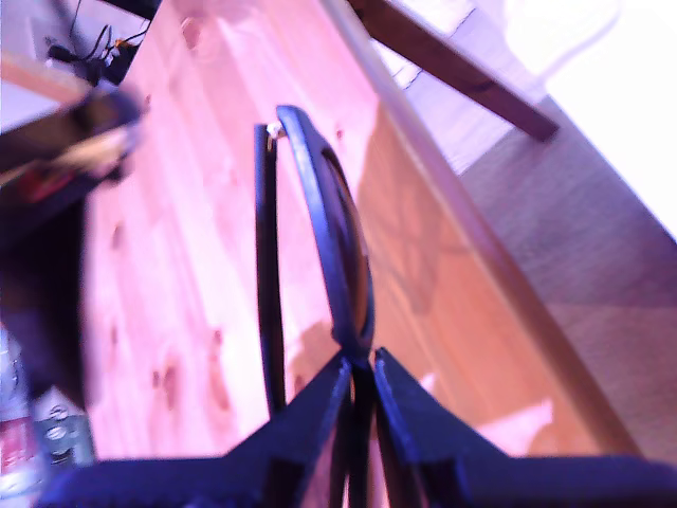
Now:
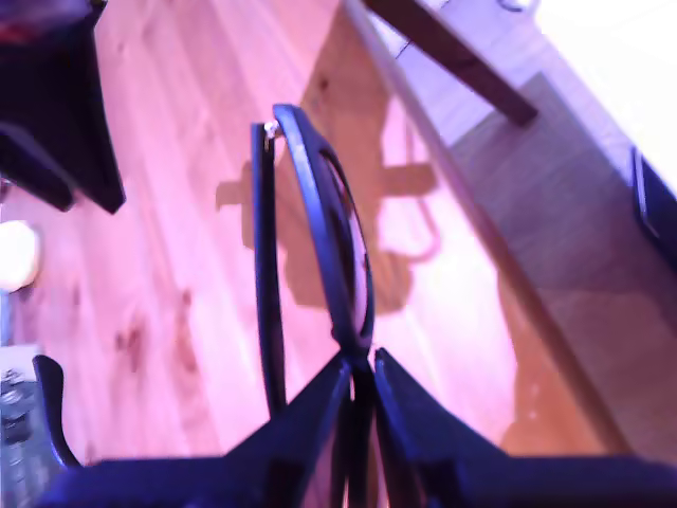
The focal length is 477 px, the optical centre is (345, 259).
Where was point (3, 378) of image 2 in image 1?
[50, 414]
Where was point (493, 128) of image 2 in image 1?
[514, 145]
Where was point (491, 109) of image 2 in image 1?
[510, 127]
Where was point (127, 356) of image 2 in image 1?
[163, 393]
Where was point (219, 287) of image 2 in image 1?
[247, 327]
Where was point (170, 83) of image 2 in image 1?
[196, 132]
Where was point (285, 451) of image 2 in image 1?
on the gripper
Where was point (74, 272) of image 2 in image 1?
[112, 311]
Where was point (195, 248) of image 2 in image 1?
[224, 289]
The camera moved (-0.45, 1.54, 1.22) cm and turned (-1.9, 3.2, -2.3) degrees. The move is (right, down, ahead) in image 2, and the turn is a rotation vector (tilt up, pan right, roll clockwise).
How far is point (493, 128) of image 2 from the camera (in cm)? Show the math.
In image 1: (514, 145)
Lens distortion: small
With the camera's turn undone = (514, 145) rotated by (1.9, -3.2, 2.3) degrees = (490, 137)
Disparity in y = 137 - 128 = 9 px, too small to triangulate
Depth by eye ≈ 102.8 cm
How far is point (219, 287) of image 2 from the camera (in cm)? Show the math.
In image 1: (247, 327)
Lens distortion: small
With the camera's turn undone = (247, 327) rotated by (1.9, -3.2, 2.3) degrees = (217, 307)
Disparity in y = 307 - 287 = 20 px
Pixels from centre = 307 - 259 = 48 px
Depth = (focal length * move down - pixels from centre * move ahead) / disparity = (477 * 1.54 - 48 * 1.22) / 20 = (734.58 - 58.56) / 20 = 676.02 / 20 = 33.8 cm
